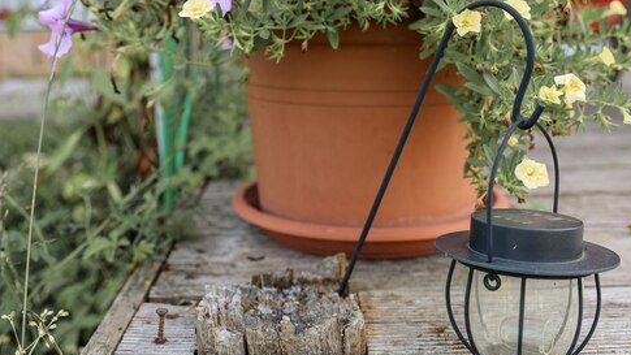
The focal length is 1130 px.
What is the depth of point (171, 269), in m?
1.201
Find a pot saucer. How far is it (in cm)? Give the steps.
Position in the image: (342, 236)
Edges: (233, 210), (462, 228)
Span in pixels = √((462 − 233)² + (228 − 210)²) = 230 px
Physical span ≈ 24.5 cm
Distance = focal length × physical span ÷ span in pixels = 1130 × 24.5 ÷ 230 = 120.4 cm
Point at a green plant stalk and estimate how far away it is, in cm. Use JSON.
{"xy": [37, 170], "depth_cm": 103.8}
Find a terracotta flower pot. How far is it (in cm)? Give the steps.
Position in the image: (354, 148)
Edges: (260, 57), (435, 237)
Span in pixels = √((435 − 260)² + (237 − 57)²) = 251 px
Physical span ≈ 26.5 cm
Distance = focal length × physical span ÷ span in pixels = 1130 × 26.5 ÷ 251 = 119.3 cm
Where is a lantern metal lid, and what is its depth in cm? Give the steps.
Position in the image: (527, 245)
Edges: (437, 238), (617, 254)
Span in pixels = √((617 − 437)² + (254 − 238)²) = 181 px
Physical span ≈ 14.2 cm
Distance = focal length × physical span ÷ span in pixels = 1130 × 14.2 ÷ 181 = 88.7 cm
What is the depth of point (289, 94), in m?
1.195
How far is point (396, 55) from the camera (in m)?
1.166
